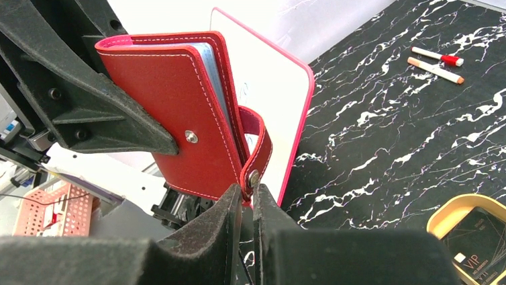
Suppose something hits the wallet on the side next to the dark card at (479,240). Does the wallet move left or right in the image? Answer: Left.
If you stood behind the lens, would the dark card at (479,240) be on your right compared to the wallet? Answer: Yes.
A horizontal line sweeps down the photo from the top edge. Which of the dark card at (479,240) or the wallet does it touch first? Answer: The wallet.
